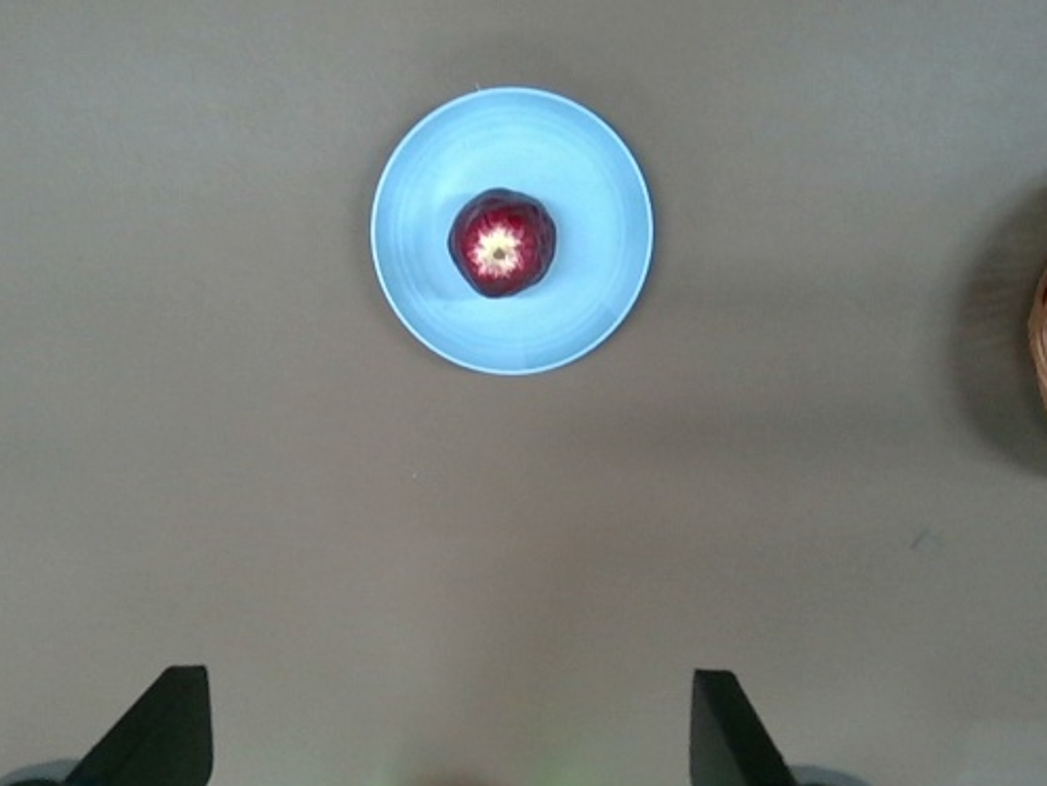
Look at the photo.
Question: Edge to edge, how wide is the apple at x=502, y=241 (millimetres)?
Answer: Looks like 68 mm.

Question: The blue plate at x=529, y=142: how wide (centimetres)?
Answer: 19.9 cm wide.

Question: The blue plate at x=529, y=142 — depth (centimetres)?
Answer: Depth: 57.8 cm.

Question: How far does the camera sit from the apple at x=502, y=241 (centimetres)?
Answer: Somewhere near 51.9 cm.

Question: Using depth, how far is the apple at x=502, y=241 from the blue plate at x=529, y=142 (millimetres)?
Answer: approx 104 mm

